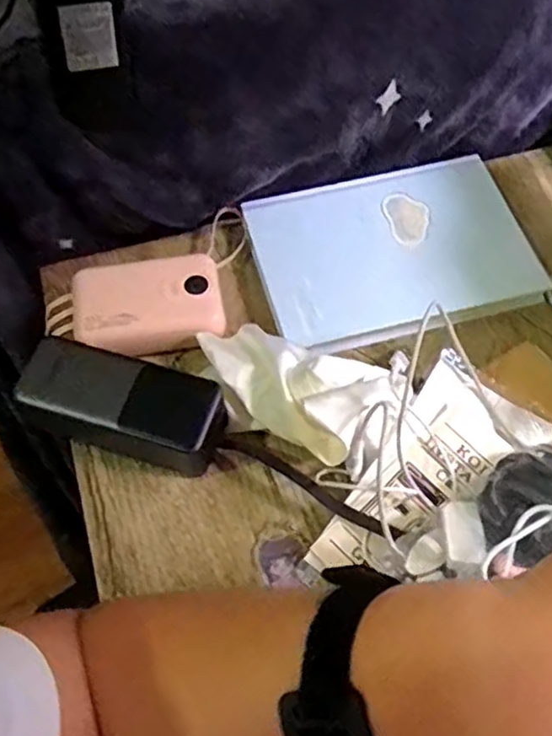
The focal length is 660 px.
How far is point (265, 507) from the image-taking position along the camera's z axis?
440mm

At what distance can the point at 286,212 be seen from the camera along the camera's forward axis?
538 mm

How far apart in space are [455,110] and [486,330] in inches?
7.10

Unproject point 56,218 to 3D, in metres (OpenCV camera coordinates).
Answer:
(-0.171, -0.116, 0.521)

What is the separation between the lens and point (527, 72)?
1.755ft

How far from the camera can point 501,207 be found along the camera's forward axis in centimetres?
54.5

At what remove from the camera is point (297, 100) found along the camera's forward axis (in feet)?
1.622

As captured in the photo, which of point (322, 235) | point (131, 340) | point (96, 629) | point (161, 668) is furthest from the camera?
point (322, 235)

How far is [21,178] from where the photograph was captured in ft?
1.606

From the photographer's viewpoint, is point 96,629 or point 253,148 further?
point 253,148

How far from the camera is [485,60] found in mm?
504

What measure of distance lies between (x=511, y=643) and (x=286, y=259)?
359mm

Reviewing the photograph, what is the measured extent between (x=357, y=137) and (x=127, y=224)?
196 mm

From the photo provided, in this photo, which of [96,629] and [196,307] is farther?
[196,307]

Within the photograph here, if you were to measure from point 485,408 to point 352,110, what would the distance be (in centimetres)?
24.4

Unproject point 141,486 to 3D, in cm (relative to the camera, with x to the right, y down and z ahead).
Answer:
(-9.3, 8.2, 44.9)

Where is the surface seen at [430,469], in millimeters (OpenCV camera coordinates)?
(101, 66, 425)

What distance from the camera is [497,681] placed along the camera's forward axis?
0.649 ft

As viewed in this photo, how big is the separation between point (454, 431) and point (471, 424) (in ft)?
0.046

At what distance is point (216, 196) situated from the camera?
21.15 inches

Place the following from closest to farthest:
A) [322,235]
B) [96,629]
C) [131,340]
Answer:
1. [96,629]
2. [131,340]
3. [322,235]

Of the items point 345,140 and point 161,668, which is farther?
point 345,140

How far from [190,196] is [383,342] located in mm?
194
